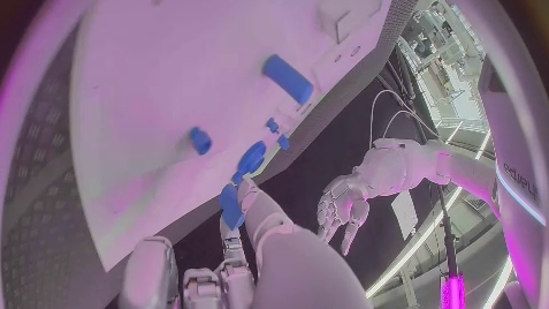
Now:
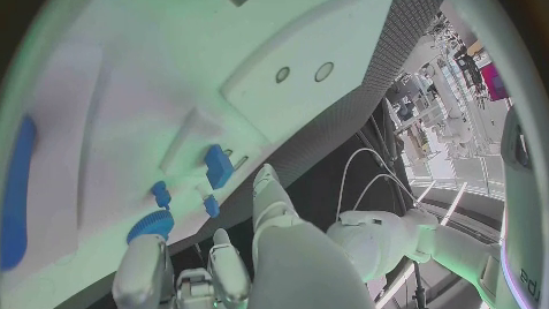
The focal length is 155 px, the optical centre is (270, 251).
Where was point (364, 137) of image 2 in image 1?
[383, 80]
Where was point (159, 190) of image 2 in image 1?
[273, 119]
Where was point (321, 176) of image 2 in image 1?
[349, 119]
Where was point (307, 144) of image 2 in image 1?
[340, 92]
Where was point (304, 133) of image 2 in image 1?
[339, 84]
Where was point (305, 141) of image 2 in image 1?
[339, 89]
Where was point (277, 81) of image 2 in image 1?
[336, 59]
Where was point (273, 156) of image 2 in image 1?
[320, 102]
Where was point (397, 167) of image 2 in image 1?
[418, 105]
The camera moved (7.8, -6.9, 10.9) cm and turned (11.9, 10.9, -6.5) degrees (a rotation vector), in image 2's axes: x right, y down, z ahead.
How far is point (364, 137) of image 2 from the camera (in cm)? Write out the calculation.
Same point in image 1: (383, 80)
Lens distortion: too large to triangulate
Depth by eye ≈ 52.1 cm
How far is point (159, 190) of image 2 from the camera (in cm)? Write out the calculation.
Same point in image 1: (273, 119)
Lens distortion: too large to triangulate
Depth by eye ≈ 11.2 cm
